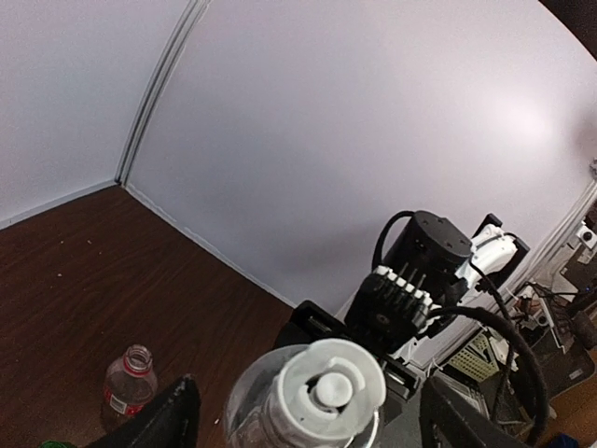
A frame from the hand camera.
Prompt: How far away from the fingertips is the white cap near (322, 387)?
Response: roughly 16 mm

